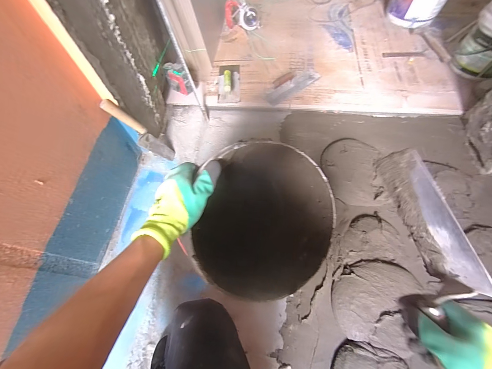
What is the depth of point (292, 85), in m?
0.969
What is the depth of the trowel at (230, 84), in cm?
106.7
